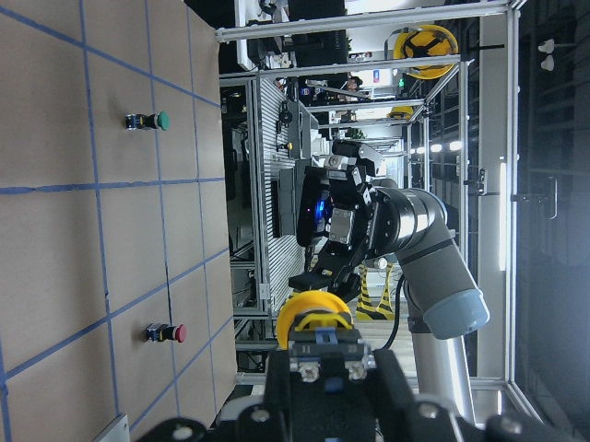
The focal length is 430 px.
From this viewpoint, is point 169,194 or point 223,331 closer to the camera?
point 169,194

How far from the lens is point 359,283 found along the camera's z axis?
0.390 m

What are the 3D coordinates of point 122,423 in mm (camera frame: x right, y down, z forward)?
(-332, 380, 807)

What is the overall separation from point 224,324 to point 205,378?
217 mm

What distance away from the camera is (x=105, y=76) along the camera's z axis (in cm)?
79.7

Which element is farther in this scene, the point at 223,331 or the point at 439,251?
the point at 223,331

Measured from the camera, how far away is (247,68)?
1985 mm

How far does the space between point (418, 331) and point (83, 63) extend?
702 mm

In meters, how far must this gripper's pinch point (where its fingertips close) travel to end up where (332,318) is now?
0.025

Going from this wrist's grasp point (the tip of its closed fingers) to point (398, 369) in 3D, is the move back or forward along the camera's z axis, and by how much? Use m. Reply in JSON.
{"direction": "back", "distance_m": 0.020}

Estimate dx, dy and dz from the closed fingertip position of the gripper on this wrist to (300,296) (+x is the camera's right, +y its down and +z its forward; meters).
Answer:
(-0.011, -0.022, 0.048)

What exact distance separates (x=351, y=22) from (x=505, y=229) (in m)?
0.846

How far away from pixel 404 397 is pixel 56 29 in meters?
0.768

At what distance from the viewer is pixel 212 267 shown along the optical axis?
133.3 cm

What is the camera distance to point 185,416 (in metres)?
1.102

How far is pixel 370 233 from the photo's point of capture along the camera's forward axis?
1.263 ft

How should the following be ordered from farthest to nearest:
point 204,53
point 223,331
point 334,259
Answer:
point 223,331 > point 204,53 > point 334,259

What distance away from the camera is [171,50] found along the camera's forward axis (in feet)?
3.531

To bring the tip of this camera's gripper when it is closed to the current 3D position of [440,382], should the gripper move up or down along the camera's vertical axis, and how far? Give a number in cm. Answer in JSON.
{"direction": "down", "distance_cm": 16.5}

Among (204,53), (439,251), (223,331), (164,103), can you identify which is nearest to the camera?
(439,251)

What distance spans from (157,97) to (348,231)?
787 mm

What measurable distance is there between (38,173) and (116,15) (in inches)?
15.58

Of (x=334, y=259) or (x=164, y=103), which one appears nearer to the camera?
(x=334, y=259)

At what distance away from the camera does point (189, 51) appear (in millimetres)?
1190

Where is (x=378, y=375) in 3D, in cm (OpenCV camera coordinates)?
(2.7, 5.0, 14.1)

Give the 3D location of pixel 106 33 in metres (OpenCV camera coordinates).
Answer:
(-0.359, -0.356, 0.802)

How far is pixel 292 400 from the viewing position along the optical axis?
139mm
